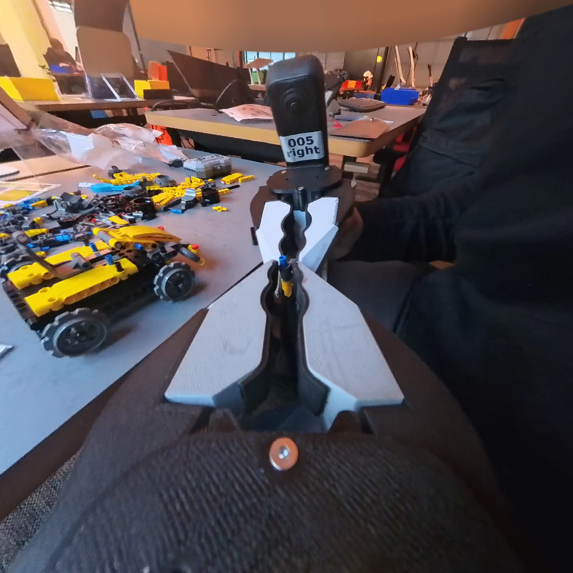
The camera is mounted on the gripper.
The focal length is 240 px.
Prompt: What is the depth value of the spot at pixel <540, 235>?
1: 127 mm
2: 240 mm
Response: 1

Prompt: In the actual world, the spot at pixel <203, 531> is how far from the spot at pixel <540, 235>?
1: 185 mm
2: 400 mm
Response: 1

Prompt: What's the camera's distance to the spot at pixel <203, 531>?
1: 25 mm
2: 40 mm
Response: 2

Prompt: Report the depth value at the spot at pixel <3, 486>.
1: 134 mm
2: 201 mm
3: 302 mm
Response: 1

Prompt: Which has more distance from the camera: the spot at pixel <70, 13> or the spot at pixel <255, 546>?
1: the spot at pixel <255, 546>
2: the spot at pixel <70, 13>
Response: 2

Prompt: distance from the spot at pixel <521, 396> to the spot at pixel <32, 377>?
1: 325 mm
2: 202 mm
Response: 1

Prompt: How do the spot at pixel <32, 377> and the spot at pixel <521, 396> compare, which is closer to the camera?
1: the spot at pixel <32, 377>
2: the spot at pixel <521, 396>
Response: 2

